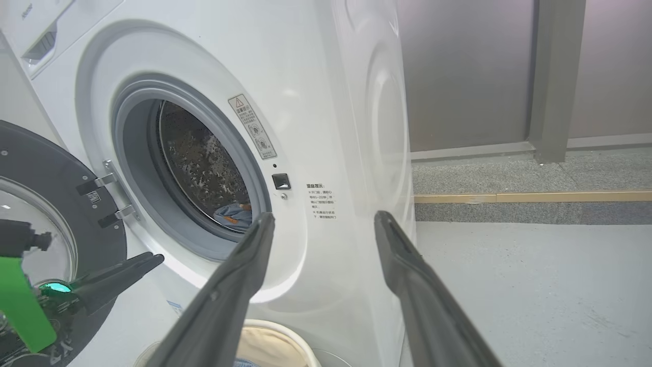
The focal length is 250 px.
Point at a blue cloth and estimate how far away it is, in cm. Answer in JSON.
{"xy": [232, 215], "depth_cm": 54.7}
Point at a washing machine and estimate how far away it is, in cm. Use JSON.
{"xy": [222, 102], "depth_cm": 31.4}
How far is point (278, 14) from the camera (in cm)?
22.7
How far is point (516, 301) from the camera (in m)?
0.61
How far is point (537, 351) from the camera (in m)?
0.50
